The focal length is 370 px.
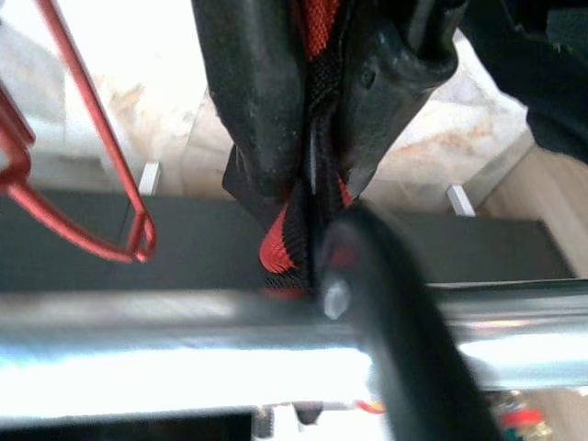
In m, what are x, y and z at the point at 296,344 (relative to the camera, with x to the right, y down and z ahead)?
(0.001, 0.019, 0.058)

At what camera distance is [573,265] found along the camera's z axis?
927mm

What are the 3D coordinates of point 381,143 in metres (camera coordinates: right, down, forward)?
(0.016, -0.015, 0.067)

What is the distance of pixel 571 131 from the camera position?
268 mm

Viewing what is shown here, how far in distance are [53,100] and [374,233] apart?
3.562 feet

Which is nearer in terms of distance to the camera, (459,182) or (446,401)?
(446,401)

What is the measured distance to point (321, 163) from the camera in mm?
61

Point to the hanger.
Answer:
(92,97)

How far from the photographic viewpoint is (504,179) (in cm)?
116.8

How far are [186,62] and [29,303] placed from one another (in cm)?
89.9

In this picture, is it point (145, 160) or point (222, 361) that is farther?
point (145, 160)

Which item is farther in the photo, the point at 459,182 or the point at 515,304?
the point at 459,182

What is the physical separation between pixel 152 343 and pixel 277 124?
0.040 metres

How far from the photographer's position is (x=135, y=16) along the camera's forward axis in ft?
2.496

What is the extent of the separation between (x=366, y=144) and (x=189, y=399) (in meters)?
0.052

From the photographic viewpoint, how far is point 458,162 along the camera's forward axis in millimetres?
1135

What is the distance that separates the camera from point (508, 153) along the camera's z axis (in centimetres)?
111.5

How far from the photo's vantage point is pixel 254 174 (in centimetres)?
6.9
